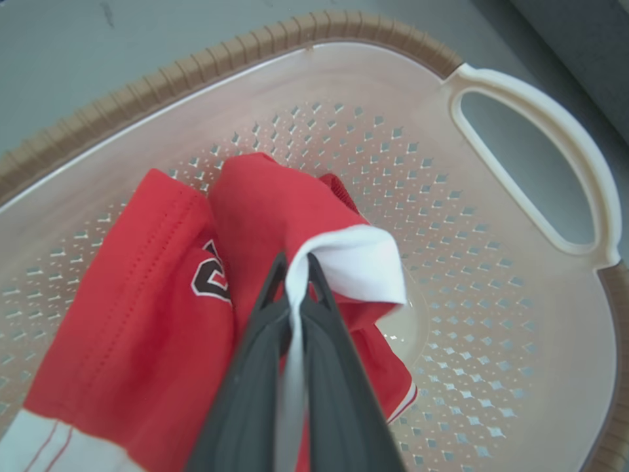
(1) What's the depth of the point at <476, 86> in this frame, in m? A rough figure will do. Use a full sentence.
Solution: From the lens, the point at <476, 86> is about 0.15 m away.
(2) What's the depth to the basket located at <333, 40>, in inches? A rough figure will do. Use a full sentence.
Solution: Measured from the camera, the basket located at <333, 40> is 6 in away.
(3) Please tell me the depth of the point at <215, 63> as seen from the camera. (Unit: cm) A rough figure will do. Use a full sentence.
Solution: The distance between the lens and the point at <215, 63> is 14 cm.
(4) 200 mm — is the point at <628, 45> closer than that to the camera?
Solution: no
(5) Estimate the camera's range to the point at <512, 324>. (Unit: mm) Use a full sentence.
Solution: Seen from the camera, the point at <512, 324> lies at a depth of 185 mm.
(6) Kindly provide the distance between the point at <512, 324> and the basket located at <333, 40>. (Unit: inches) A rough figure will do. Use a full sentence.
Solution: A straight line from the point at <512, 324> to the basket located at <333, 40> would be 7 in long.
